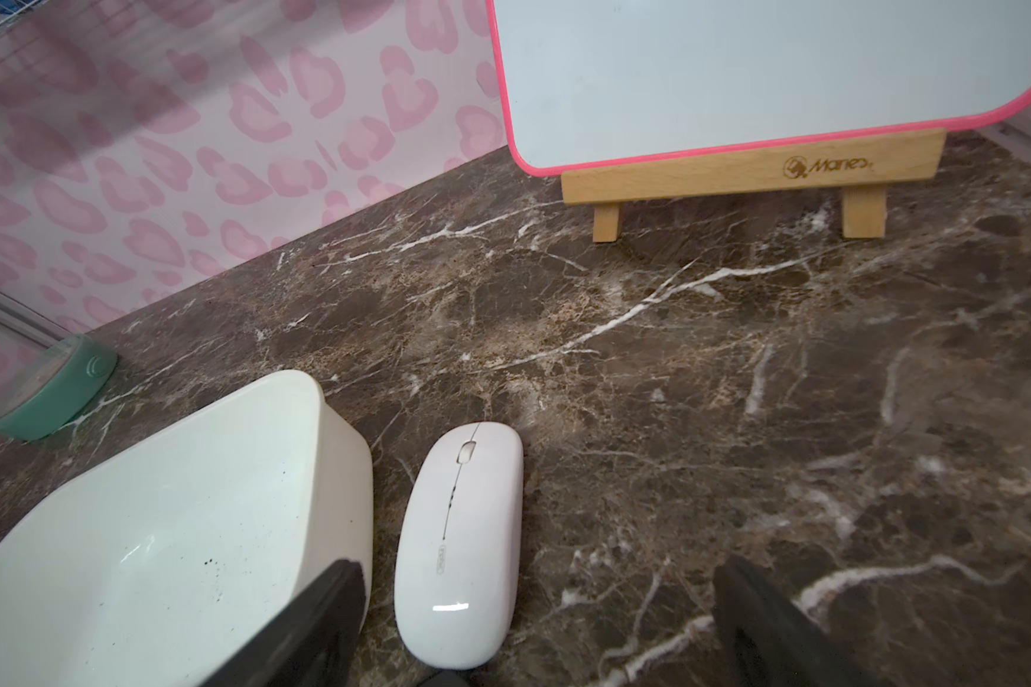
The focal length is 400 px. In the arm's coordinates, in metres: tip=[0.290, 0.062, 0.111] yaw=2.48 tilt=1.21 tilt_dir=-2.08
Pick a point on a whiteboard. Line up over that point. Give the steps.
Whiteboard: pixel (628, 80)
Where the gripper would land: (618, 645)
Offset right in the picture ~ 0.061 m
Offset up in the picture ~ 0.253 m
Picture right, in the arm's axes = (cos(yaw), sin(yaw)) = (cos(2.48), sin(2.48)) = (-0.789, 0.614)
Picture up, in the arm's axes = (-sin(yaw), cos(yaw)) = (-0.614, -0.789)
Move = offset right * picture right + offset up * picture up = 0.061 * (-0.789, 0.614) + 0.253 * (-0.614, -0.789) = (-0.203, -0.162) m
Goal = tip + move = (0.290, 0.062) + (-0.203, -0.162) = (0.087, -0.100) m
Length of the move = sqrt((-0.203)**2 + (-0.162)**2) = 0.260 m
Lined up already (within 0.02 m)? 0.260 >= 0.02, so no
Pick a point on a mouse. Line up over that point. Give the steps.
Mouse: pixel (459, 540)
Where the gripper would land: (618, 645)
Offset right in the picture ~ -0.060 m
Offset up in the picture ~ 0.035 m
Picture right, in the arm's axes = (cos(yaw), sin(yaw)) = (cos(2.48), sin(2.48)) = (-0.789, 0.614)
Picture up, in the arm's axes = (-sin(yaw), cos(yaw)) = (-0.614, -0.789)
Move = offset right * picture right + offset up * picture up = -0.060 * (-0.789, 0.614) + 0.035 * (-0.614, -0.789) = (0.026, -0.064) m
Goal = tip + move = (0.290, 0.062) + (0.026, -0.064) = (0.316, -0.002) m
Length of the move = sqrt(0.026**2 + (-0.064)**2) = 0.069 m
Lined up already (within 0.02 m)? 0.069 >= 0.02, so no
